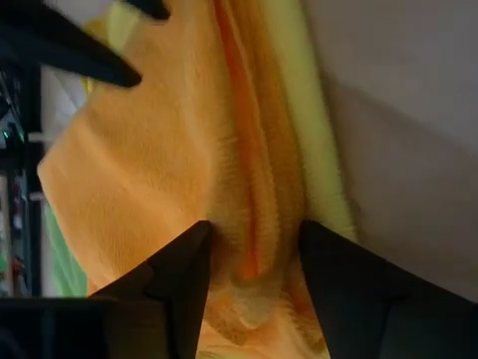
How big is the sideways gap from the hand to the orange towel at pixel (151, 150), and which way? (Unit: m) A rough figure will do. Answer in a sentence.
The arm's lateral step to align the jaws with the orange towel at pixel (151, 150) is 0.05 m to the left.
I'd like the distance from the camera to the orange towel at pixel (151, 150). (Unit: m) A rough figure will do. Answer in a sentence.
The z-distance from the camera to the orange towel at pixel (151, 150) is 0.16 m.
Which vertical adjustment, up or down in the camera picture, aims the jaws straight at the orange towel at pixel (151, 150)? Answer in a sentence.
In the camera picture, the jaws need to travel toward the orange towel at pixel (151, 150) by going up.
